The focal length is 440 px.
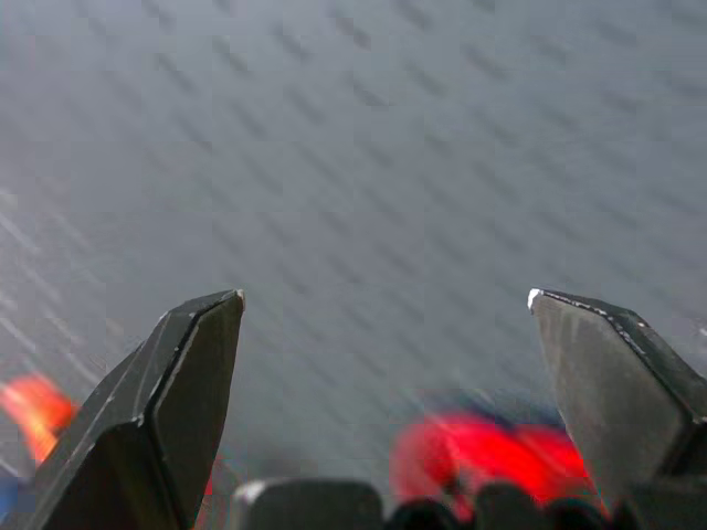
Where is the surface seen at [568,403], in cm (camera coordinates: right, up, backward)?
(4.6, -2.9, -9.2)

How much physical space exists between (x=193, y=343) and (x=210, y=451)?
0.071 feet

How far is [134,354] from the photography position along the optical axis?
0.073 meters

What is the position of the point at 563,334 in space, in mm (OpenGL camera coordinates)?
(45, -14, -93)

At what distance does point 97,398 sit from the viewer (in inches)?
2.54

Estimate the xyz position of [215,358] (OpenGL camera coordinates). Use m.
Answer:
(-0.026, -0.017, -0.083)

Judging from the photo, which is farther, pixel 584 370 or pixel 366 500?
pixel 584 370

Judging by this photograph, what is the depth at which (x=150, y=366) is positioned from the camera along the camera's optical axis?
0.069 meters

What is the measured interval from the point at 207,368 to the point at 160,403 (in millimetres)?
16

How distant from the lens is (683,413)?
63 mm

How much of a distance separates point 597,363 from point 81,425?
0.086 m

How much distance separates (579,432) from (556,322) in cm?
2.3

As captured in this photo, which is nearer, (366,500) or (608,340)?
(366,500)

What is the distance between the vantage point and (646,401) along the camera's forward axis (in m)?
0.069

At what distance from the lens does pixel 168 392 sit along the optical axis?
0.216 ft

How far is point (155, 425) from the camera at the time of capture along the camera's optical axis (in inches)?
2.45

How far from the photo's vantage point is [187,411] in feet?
0.232

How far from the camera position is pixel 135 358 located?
0.071 m
